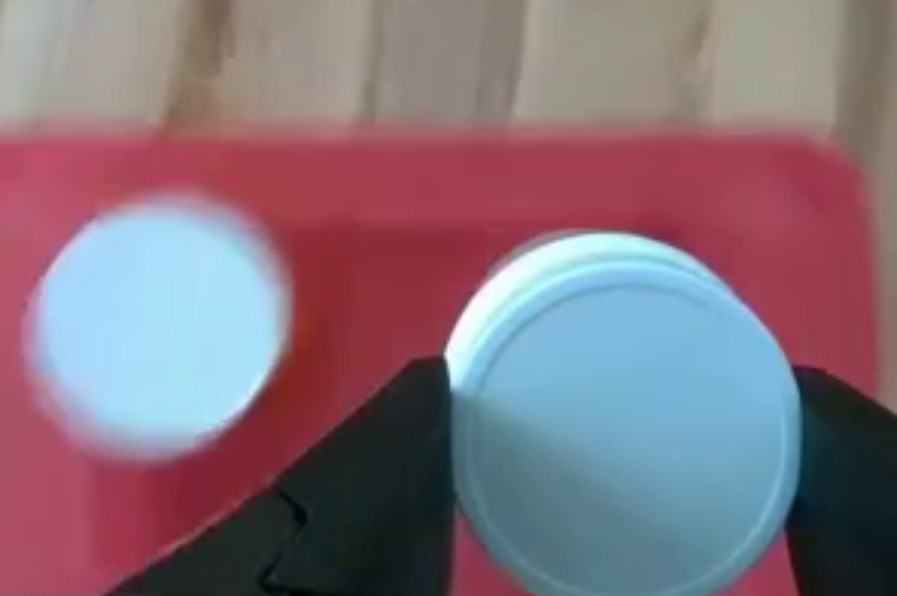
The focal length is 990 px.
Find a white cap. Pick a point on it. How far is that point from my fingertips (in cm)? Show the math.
Where the fingertips would meet: pixel (634, 421), depth: about 11.0 cm
White cap: pixel (159, 314), depth: about 18.1 cm
Forward = object depth - fingertip depth = 18.1 - 11.0 = 7.1 cm
Right of the fingertips: about -8.1 cm
Down from the fingertips: about -0.7 cm
Straight-line distance = sqrt(forward^2 + right^2 + down^2) = sqrt(7.1^2 + (-8.1)^2 + (-0.7)^2) = 10.8 cm
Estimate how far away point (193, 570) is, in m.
0.062
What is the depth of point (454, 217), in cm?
25.6
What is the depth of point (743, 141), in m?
0.266
